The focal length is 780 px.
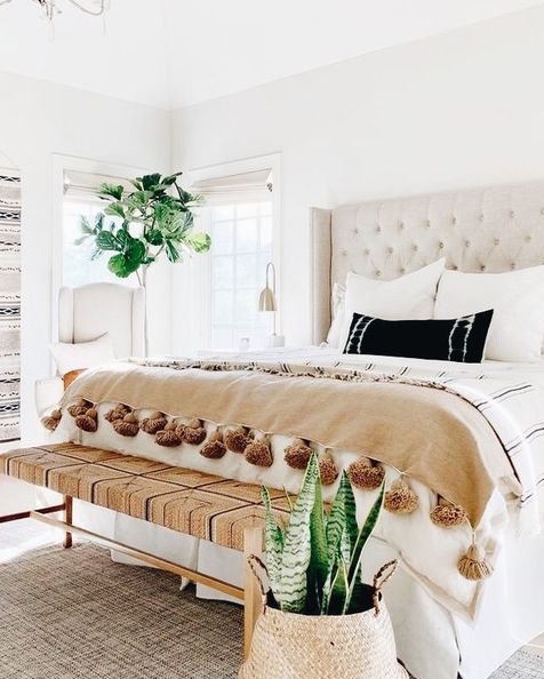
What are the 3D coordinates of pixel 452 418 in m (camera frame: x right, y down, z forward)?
(0.49, 0.22, 2.11)

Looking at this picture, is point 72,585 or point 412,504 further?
point 72,585

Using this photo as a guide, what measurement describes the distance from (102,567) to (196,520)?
3.24 ft

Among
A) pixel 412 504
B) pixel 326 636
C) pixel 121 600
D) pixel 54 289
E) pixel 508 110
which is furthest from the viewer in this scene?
pixel 54 289

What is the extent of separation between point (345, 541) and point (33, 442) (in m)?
4.06

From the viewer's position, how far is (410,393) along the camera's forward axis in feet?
7.33

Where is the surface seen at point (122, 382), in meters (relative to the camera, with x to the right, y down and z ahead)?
(-0.59, 0.17, 3.09)

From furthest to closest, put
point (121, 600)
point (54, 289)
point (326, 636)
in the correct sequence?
point (54, 289) → point (121, 600) → point (326, 636)

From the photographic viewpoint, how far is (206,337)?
19.7ft

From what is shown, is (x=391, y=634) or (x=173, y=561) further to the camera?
(x=173, y=561)

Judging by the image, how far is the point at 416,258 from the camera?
14.6ft

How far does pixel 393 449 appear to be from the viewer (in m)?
2.14

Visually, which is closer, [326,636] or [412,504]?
[326,636]

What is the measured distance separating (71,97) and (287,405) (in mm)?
3859

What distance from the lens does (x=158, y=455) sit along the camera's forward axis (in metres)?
2.86

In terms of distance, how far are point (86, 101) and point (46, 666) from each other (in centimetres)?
441

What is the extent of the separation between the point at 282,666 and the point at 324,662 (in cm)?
8

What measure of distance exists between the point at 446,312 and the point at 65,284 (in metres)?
2.94

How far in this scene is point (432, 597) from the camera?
2.01 meters

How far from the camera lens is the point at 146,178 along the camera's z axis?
539 centimetres

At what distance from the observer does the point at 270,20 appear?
5.04 meters

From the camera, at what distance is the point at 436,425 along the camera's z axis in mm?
2115

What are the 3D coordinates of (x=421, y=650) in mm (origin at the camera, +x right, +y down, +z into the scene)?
(388, 811, 2019)
